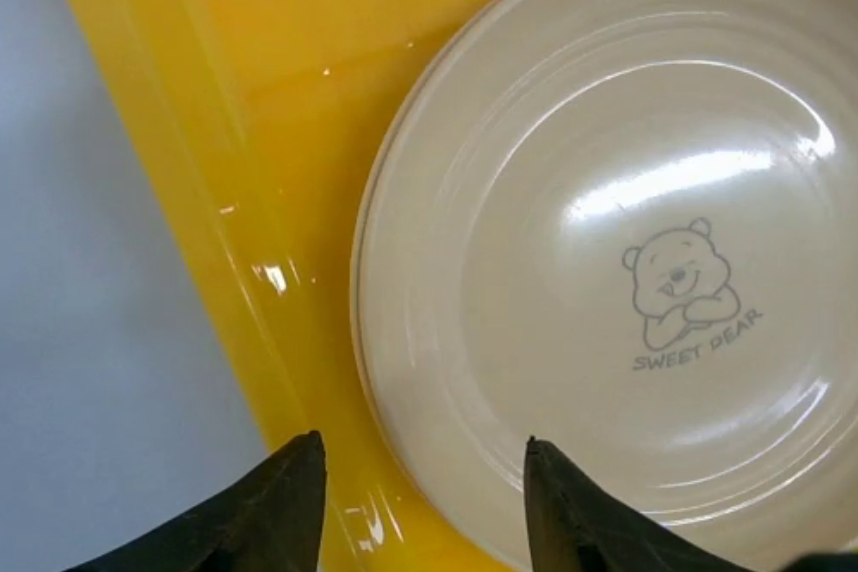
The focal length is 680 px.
> How far must I translate sideways so my jaws align with the round cream plastic plate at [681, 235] in centimetres?
7.8 centimeters right.
> Checking alignment with the bright yellow low-walled plastic bin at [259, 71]: does the arm go left or right?
Left.
> Tell me how much farther the gripper must advance to line up with the round cream plastic plate. Report lengths in centimetres.
8.8 centimeters.
